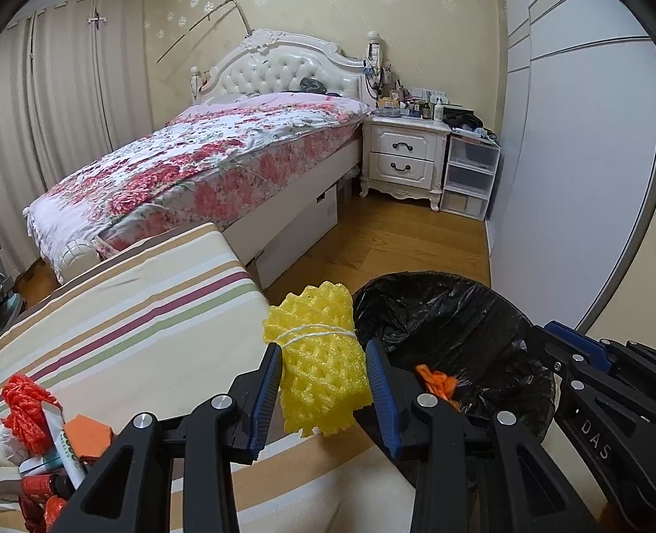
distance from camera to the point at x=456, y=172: 151.9 cm
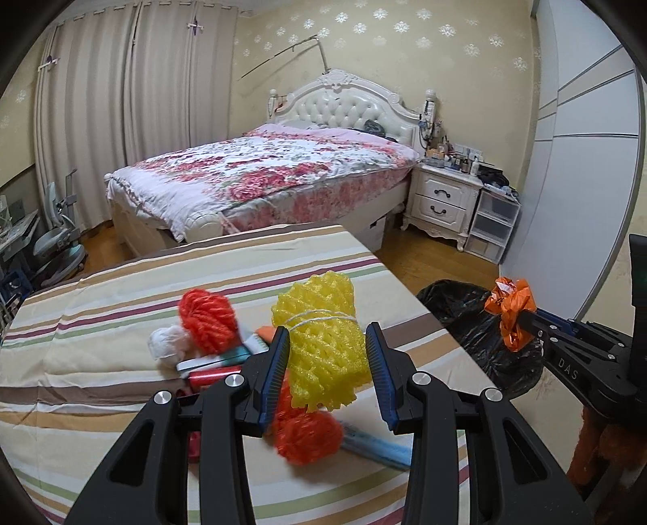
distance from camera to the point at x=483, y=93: 135.6 cm
